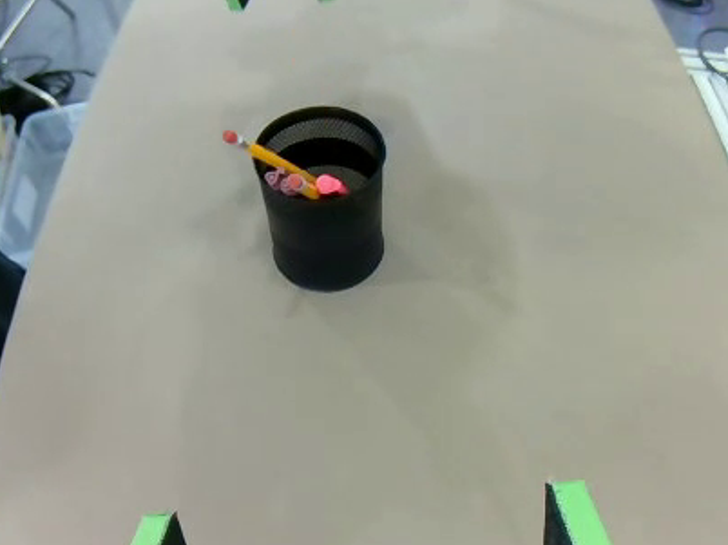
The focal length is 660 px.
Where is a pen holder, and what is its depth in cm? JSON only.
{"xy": [326, 238], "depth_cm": 40.9}
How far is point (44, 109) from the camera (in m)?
1.80
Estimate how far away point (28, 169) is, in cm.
166.3
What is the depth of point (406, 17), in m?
0.62
